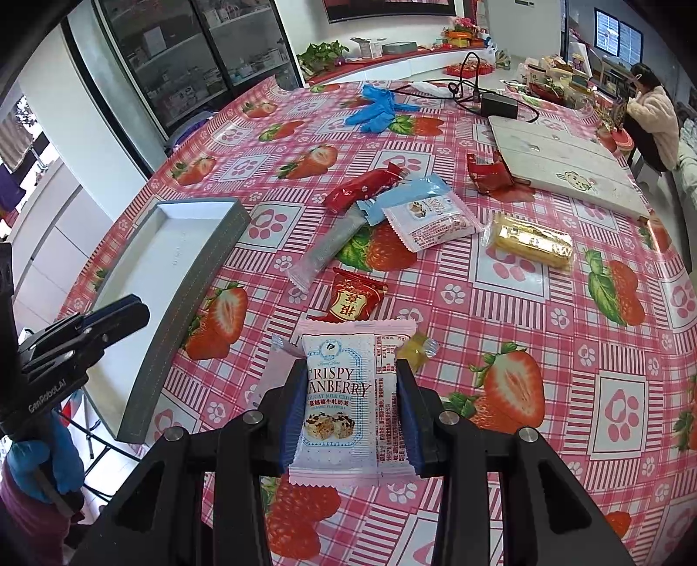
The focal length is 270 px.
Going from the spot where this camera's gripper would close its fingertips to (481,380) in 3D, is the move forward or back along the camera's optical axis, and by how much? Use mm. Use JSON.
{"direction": "forward", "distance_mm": 36}

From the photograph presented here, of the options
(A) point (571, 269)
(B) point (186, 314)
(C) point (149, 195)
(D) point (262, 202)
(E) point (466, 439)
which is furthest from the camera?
(C) point (149, 195)

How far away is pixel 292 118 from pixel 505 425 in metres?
0.586

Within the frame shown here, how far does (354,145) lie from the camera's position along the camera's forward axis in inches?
13.19

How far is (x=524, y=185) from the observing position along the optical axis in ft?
0.801

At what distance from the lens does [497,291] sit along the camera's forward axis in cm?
19.3

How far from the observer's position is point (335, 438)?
9.8 cm

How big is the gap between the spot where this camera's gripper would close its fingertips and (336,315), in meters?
0.057

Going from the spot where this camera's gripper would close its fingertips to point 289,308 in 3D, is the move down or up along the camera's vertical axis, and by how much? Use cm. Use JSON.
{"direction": "up", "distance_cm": 2.7}

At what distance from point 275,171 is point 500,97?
39.7 centimetres

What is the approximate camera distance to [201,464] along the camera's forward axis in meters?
0.061

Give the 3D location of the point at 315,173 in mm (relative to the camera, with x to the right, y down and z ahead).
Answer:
(-46, -157, 313)

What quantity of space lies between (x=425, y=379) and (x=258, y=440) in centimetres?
13.1

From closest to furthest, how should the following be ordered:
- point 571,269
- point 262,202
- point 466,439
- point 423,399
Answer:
1. point 466,439
2. point 423,399
3. point 571,269
4. point 262,202

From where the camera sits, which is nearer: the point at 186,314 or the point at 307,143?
the point at 186,314

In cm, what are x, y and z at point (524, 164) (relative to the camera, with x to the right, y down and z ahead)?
(21.0, -16.2, 24.7)

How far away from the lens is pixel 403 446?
3.78 inches

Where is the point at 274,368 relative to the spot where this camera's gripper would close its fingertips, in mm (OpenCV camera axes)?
(-61, 19, 69)

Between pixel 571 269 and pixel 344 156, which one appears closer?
pixel 571 269

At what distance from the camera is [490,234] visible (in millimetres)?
219

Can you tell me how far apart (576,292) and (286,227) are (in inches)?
11.51

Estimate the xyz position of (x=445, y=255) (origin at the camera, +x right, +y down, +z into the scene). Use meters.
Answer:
(0.081, -0.036, 0.218)

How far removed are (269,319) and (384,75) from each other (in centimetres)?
232.4

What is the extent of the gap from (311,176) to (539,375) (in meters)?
0.323

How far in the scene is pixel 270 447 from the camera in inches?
2.66

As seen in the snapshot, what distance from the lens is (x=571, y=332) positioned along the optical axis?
0.161m
